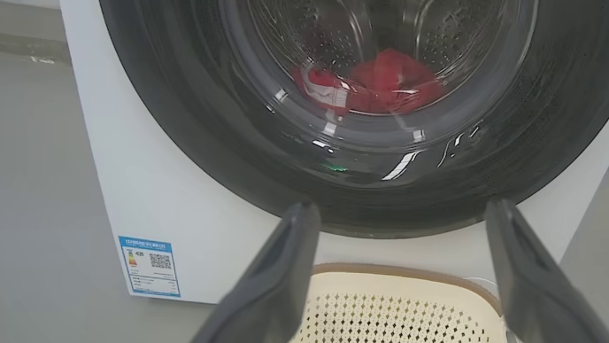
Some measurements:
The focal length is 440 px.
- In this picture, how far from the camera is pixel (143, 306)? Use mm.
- 721 millimeters or so.
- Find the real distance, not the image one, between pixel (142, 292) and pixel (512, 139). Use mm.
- My estimate is 573 millimeters.
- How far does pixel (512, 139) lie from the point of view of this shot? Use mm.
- Roughly 407 millimeters.
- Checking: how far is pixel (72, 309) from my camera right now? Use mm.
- Estimated at 717 millimeters.
